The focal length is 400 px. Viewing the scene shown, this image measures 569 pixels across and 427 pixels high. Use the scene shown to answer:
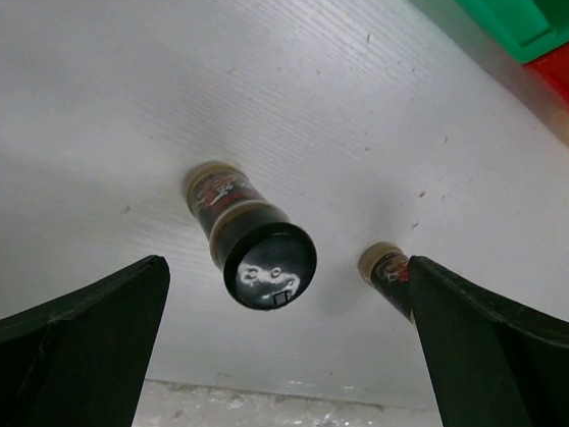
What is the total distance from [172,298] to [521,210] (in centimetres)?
32.8

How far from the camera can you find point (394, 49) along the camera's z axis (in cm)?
26.2

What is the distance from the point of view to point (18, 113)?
199 millimetres

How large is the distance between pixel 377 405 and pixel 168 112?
1.138 ft

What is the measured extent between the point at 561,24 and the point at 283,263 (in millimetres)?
240

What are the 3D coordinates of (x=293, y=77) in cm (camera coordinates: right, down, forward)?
(0.5, -8.2, 24.3)

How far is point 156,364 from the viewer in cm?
28.2

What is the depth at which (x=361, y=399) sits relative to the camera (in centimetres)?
38.7

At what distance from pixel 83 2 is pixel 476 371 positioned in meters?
0.220

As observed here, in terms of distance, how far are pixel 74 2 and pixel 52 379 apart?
0.179m

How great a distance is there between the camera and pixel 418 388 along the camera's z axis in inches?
16.49

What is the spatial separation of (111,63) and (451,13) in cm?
21.9

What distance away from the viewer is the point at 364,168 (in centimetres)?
28.8

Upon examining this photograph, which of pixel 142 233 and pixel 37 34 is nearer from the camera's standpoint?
pixel 37 34

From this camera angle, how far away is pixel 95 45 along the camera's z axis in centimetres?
20.0

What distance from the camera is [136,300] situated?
123 mm

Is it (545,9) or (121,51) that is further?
(545,9)

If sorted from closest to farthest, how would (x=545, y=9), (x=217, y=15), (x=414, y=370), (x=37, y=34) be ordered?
(x=37, y=34) < (x=217, y=15) < (x=545, y=9) < (x=414, y=370)

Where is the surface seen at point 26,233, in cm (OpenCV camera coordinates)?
(-13.9, 1.1, 22.0)

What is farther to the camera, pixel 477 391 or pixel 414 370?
pixel 414 370

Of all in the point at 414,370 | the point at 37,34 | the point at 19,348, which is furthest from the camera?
the point at 414,370

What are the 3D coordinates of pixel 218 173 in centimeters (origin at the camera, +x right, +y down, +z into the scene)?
(-3.7, -2.3, 23.1)

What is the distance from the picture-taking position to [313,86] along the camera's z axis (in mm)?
250
